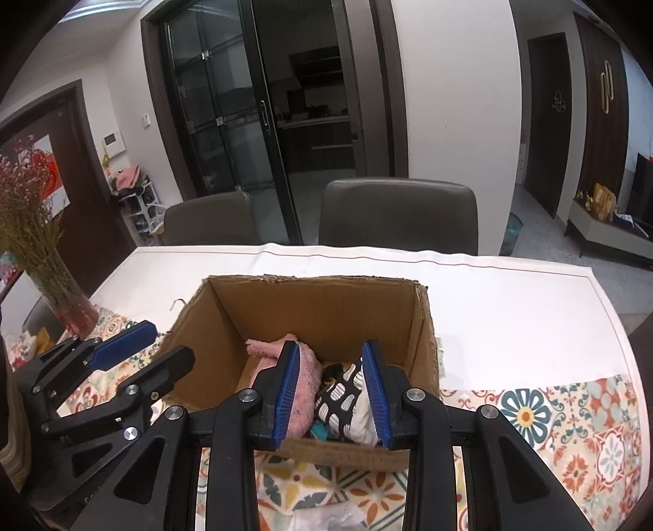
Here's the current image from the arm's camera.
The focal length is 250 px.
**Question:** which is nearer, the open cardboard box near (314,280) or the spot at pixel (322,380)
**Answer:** The open cardboard box near (314,280).

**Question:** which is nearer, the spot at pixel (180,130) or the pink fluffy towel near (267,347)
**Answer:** The pink fluffy towel near (267,347).

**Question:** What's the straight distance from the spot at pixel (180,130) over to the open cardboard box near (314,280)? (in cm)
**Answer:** About 183 cm.

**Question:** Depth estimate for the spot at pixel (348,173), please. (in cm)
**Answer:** About 296 cm.

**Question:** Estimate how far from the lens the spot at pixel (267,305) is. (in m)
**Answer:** About 0.27 m.

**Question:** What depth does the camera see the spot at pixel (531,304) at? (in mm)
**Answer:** About 341 mm.

